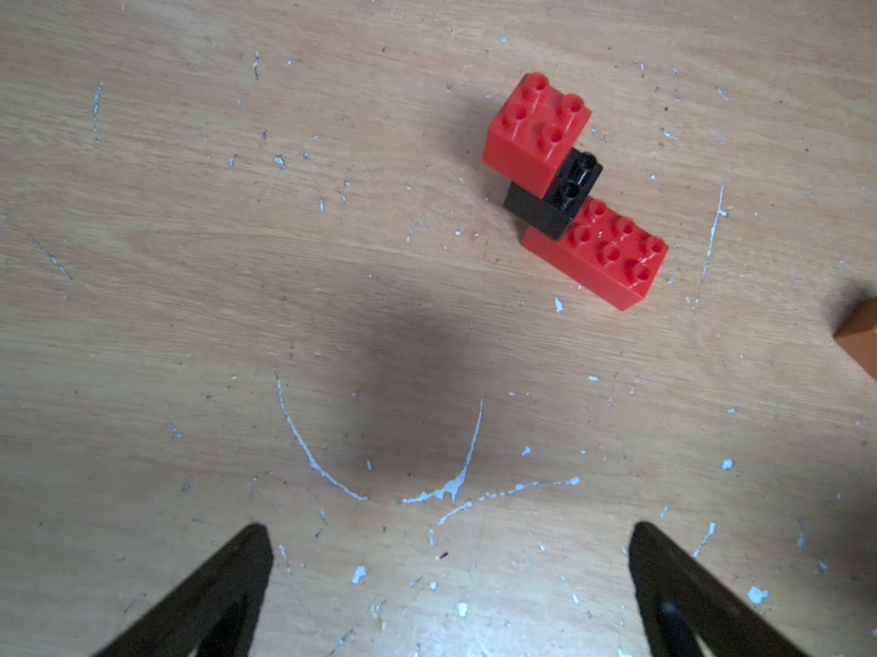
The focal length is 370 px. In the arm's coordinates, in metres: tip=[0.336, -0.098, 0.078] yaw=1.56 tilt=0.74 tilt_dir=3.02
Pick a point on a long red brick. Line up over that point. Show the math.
Long red brick: at (602, 256)
Where the gripper would land: (424, 498)
Offset right in the picture ≈ 0.081 m
Offset up in the picture ≈ 0.102 m
Picture right, in the arm's axes = (cos(yaw), sin(yaw)) = (cos(1.56), sin(1.56)) = (0.011, 1.000)
Picture up, in the arm's axes = (-sin(yaw), cos(yaw)) = (-1.000, 0.011)
Move = offset right × picture right + offset up × picture up = 0.081 × (0.011, 1.000) + 0.102 × (-1.000, 0.011) = (-0.101, 0.082) m
New position = tip + move = (0.336, -0.098) + (-0.101, 0.082) = (0.235, -0.016) m
Distance to move = √((-0.101)² + 0.082²) = 0.130 m
Lined up already (within 0.02 m)? 0.130 ≥ 0.02, so no
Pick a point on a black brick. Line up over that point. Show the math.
Black brick: at (552, 205)
Where the gripper would land: (424, 498)
Offset right in the picture ≈ 0.052 m
Offset up in the picture ≈ 0.117 m
Picture right, in the arm's axes = (cos(yaw), sin(yaw)) = (cos(1.56), sin(1.56)) = (0.011, 1.000)
Picture up, in the arm's axes = (-sin(yaw), cos(yaw)) = (-1.000, 0.011)
Move = offset right × picture right + offset up × picture up = 0.052 × (0.011, 1.000) + 0.117 × (-1.000, 0.011) = (-0.116, 0.053) m
New position = tip + move = (0.336, -0.098) + (-0.116, 0.053) = (0.220, -0.045) m
Distance to move = √((-0.116)² + 0.053²) = 0.128 m
Lined up already (within 0.02 m)? 0.128 ≥ 0.02, so no
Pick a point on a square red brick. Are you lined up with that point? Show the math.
Square red brick: at (534, 131)
Where the gripper would land: (424, 498)
Offset right in the picture ≈ 0.039 m
Offset up in the picture ≈ 0.134 m
Picture right, in the arm's axes = (cos(yaw), sin(yaw)) = (cos(1.56), sin(1.56)) = (0.011, 1.000)
Picture up, in the arm's axes = (-sin(yaw), cos(yaw)) = (-1.000, 0.011)
Move = offset right × picture right + offset up × picture up = 0.039 × (0.011, 1.000) + 0.134 × (-1.000, 0.011) = (-0.134, 0.040) m
New position = tip + move = (0.336, -0.098) + (-0.134, 0.040) = (0.202, -0.058) m
Distance to move = √((-0.134)² + 0.040²) = 0.140 m
Lined up (within 0.02 m)? 0.140 ≥ 0.02, so no
